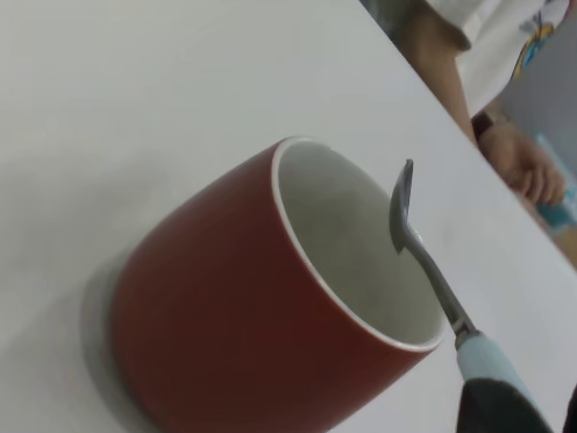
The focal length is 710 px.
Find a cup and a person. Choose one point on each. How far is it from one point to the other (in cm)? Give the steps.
Cup: pixel (256, 320), depth ≈ 20.8 cm
Person: pixel (489, 52), depth ≈ 110.1 cm
Gap across the image ≈ 49.2 cm
Depth gap = 110.1 − 20.8 = 89.3 cm
Straight-line distance = √(gap across the image² + depth gap²) = √(49.2² + 89.3²) = 102.0 cm
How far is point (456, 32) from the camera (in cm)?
98.1
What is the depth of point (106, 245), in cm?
27.9
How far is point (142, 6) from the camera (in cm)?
39.8
